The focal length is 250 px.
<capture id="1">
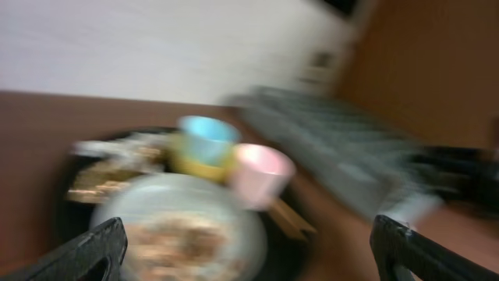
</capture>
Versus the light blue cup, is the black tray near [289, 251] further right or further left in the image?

right

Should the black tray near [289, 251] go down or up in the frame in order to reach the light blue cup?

up

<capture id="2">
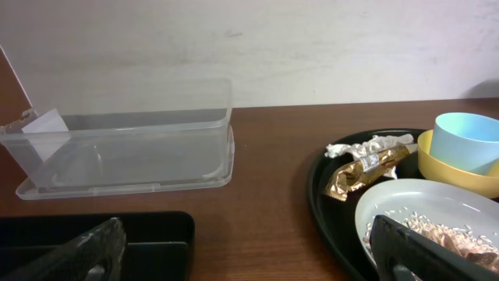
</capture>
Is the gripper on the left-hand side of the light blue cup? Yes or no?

yes

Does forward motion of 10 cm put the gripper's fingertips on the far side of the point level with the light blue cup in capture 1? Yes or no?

no

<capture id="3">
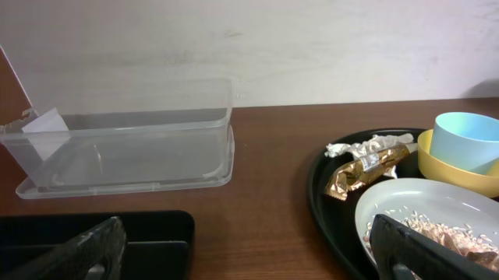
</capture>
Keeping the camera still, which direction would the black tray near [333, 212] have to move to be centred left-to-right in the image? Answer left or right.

left

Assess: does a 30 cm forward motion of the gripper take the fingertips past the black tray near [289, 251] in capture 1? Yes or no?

yes

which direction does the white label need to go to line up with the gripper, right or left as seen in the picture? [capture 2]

left

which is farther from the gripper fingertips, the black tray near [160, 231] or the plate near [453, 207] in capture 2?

plate

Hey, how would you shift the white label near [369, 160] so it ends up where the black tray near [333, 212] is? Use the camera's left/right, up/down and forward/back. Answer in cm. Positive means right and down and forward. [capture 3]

[-6, +6, -4]

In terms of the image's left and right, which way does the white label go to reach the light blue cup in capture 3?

right

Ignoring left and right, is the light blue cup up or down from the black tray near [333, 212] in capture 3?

up

